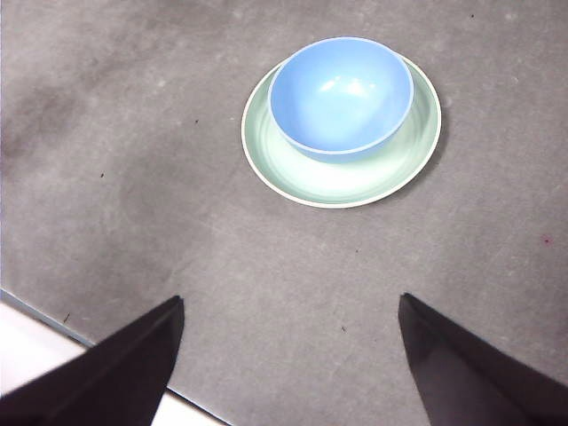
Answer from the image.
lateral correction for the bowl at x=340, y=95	right
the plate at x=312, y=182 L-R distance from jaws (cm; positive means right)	+2.2
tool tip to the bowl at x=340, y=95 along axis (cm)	35.7
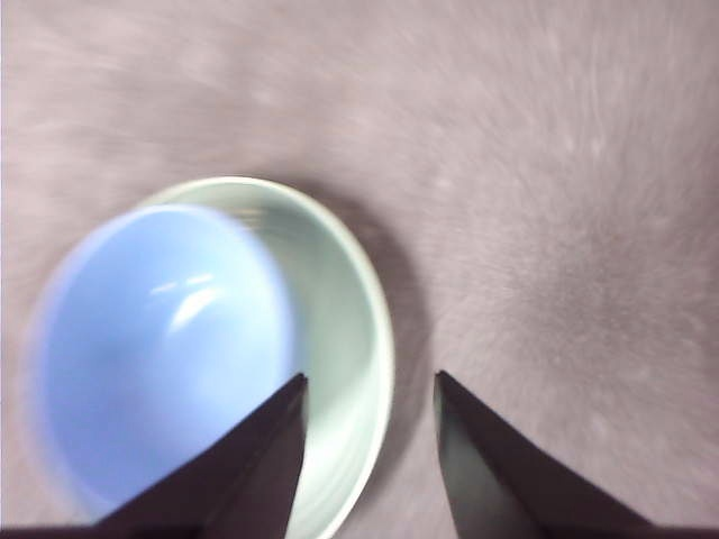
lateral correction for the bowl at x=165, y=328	left
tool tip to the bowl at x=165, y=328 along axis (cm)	14.1
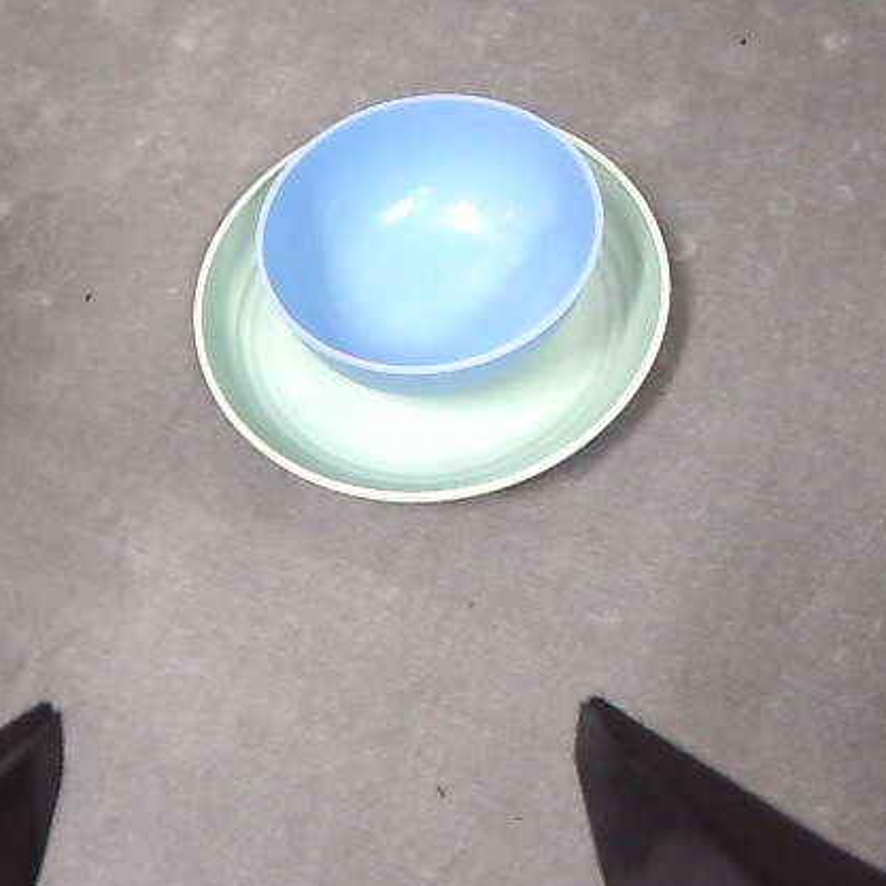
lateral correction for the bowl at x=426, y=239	right
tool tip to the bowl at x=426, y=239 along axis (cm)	35.5
